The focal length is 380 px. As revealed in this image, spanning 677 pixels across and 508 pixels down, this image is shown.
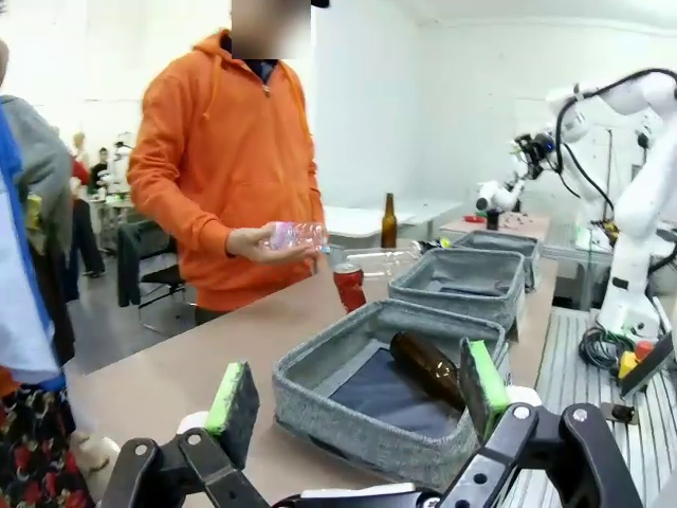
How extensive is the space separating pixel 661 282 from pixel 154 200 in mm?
2864

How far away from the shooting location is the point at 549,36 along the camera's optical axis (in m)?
2.55

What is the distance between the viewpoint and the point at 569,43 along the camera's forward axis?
2473 millimetres

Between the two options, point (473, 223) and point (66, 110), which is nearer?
point (473, 223)

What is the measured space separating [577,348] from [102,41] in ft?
16.21

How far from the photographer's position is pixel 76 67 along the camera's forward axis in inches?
123.39

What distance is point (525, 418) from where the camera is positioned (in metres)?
0.09

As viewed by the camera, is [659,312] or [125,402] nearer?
[125,402]

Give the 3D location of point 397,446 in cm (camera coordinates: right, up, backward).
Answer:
(5.4, -17.3, -32.7)

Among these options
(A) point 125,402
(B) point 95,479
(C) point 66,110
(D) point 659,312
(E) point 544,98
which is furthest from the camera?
(C) point 66,110

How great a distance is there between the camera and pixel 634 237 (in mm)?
764

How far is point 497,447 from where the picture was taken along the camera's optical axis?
0.08 metres

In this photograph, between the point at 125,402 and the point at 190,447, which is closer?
the point at 190,447

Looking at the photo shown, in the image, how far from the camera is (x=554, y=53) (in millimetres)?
2579

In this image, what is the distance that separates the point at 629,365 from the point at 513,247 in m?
0.54

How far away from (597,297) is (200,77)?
2.19 m

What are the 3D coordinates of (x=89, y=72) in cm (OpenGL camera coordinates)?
(-278.8, 209.9, -327.3)

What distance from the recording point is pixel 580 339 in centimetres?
87.7

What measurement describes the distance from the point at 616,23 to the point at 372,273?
3.24 m

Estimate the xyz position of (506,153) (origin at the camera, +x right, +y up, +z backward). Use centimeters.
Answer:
(148.9, 94.6, -310.5)

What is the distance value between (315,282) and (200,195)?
355 millimetres

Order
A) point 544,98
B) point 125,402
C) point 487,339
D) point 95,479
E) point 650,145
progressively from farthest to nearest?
point 544,98
point 650,145
point 487,339
point 125,402
point 95,479

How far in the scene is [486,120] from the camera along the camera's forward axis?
3117mm
